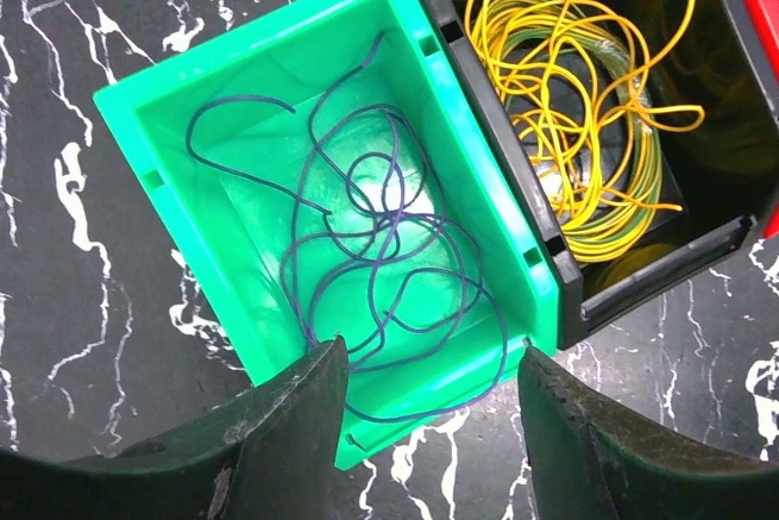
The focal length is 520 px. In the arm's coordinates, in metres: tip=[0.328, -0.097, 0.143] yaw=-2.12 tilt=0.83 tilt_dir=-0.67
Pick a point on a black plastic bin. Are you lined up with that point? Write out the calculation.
Black plastic bin: at (734, 161)
Going straight down, the gripper lands at: (401, 311)
Gap right in the image ~ 0.151 m
Gap up in the image ~ 0.073 m
Image right, in the arm's axes = (cos(yaw), sin(yaw)) = (cos(-2.12), sin(-2.12)) = (-0.522, -0.853)
Image up, in the arm's axes = (-sin(yaw), cos(yaw)) = (0.853, -0.522)
Move = gap right * image right + gap up * image up = 0.151 * (-0.522, -0.853) + 0.073 * (0.853, -0.522) = (-0.017, -0.167) m
New position = tip + move = (0.328, -0.097) + (-0.017, -0.167) = (0.311, -0.264) m
Length of the move = sqrt((-0.017)**2 + (-0.167)**2) = 0.168 m
Lined up (within 0.02 m)? 0.168 >= 0.02, so no
